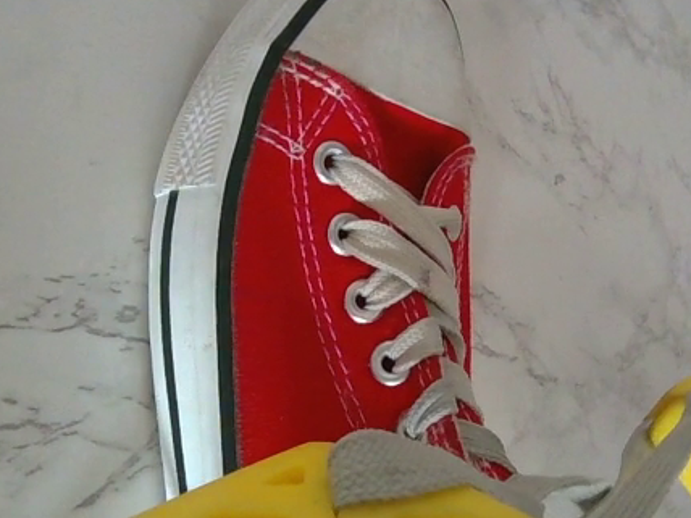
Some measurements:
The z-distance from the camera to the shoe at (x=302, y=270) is 0.139 meters.
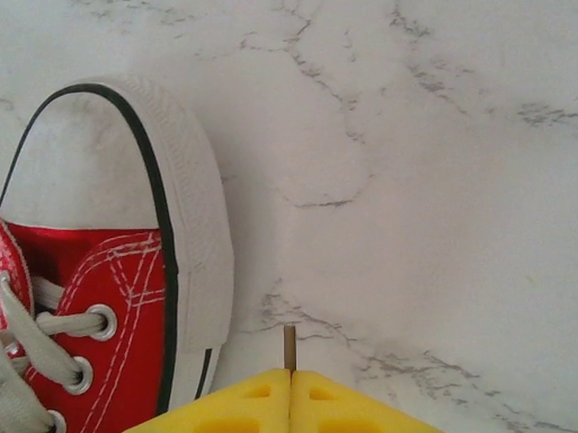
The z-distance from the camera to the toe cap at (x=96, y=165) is 0.120 meters.
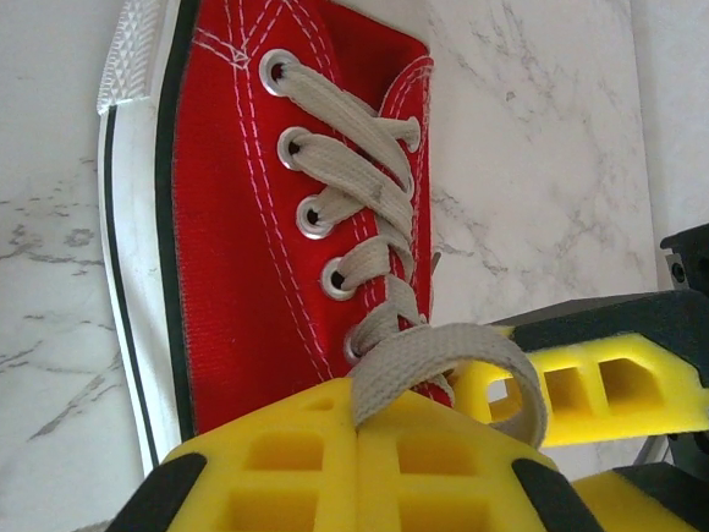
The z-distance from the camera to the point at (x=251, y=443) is 0.070 meters.
